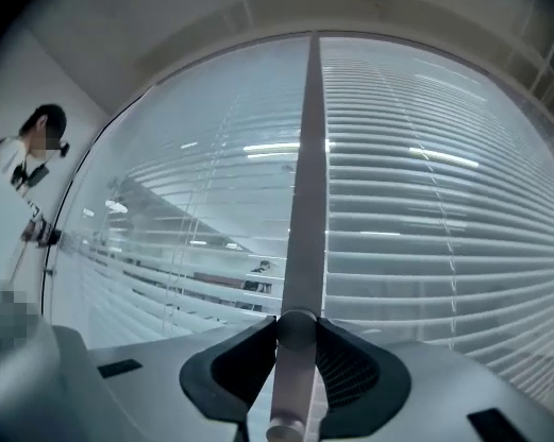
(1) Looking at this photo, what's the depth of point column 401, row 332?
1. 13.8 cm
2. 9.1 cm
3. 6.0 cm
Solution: 2
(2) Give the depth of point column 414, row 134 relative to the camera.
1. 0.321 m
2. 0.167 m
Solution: 2
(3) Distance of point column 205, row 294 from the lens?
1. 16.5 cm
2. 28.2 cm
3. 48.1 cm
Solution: 1
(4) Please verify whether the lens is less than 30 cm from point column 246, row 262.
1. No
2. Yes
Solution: 2
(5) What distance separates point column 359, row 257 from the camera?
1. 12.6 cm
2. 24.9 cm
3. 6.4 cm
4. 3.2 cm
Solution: 1
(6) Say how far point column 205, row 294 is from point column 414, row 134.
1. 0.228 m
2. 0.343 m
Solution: 2
